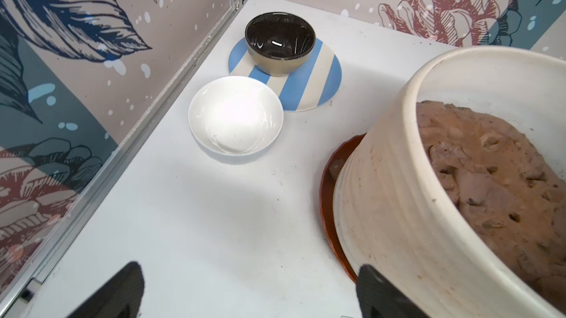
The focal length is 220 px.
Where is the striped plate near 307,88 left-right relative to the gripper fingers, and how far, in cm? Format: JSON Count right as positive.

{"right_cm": 9.6}

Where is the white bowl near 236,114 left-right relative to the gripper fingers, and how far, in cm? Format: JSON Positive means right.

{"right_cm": -2.2}

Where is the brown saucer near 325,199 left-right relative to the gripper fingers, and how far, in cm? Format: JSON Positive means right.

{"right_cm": 9.1}

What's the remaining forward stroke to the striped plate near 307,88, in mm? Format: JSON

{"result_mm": 322}

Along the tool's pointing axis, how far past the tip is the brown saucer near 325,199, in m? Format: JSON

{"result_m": 0.157}

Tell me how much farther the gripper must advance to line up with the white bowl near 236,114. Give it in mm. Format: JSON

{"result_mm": 251}

